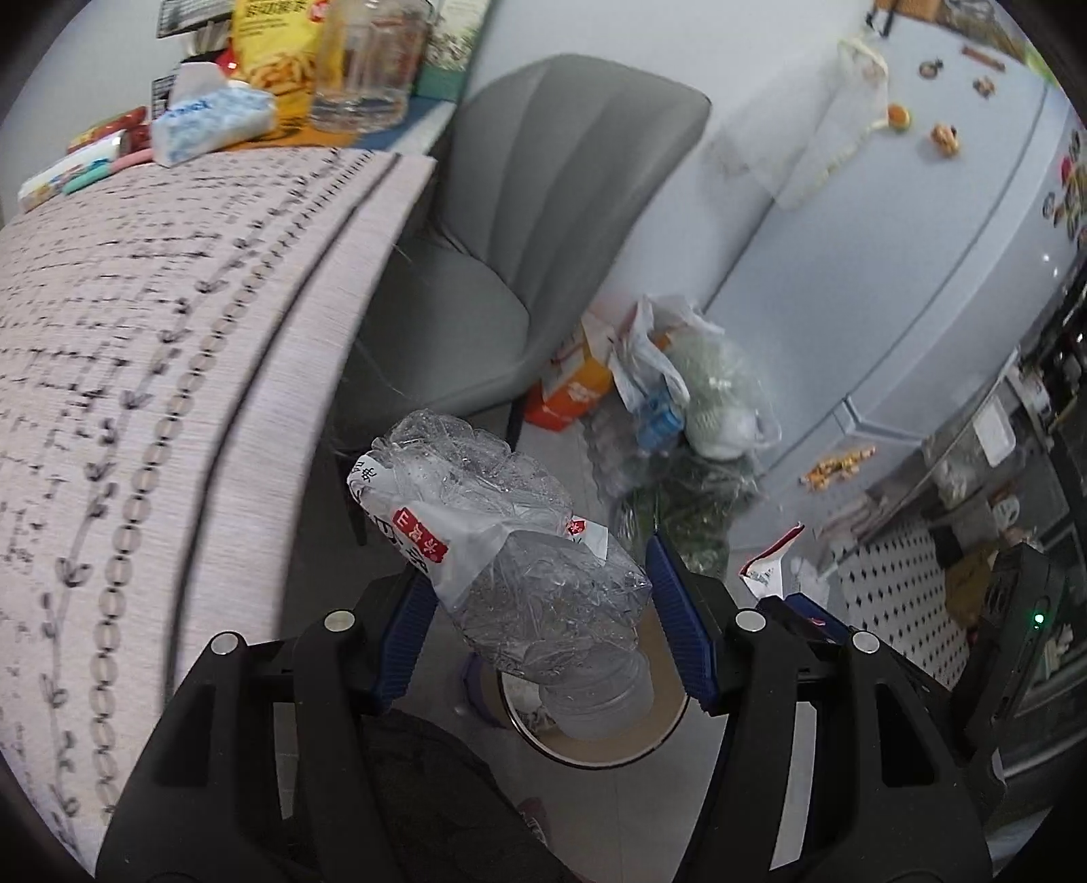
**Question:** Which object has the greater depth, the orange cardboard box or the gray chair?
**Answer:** the orange cardboard box

